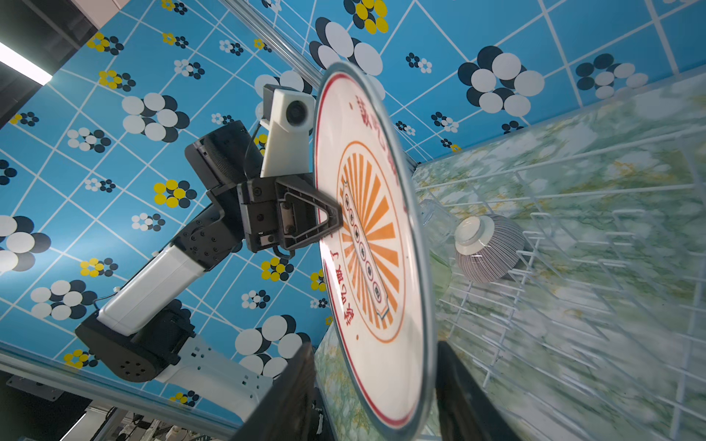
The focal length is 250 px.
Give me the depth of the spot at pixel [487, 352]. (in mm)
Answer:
I'd say 347 millimetres.
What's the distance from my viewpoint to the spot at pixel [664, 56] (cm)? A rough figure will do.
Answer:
The spot at pixel [664, 56] sits about 36 centimetres away.
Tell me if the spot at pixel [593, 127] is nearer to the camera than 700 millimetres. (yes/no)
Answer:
yes
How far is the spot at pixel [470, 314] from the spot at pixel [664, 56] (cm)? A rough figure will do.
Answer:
Somewhere around 46 centimetres.
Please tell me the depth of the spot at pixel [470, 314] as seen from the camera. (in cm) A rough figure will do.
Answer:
40 centimetres or so.
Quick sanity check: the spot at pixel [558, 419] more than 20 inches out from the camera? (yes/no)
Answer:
no
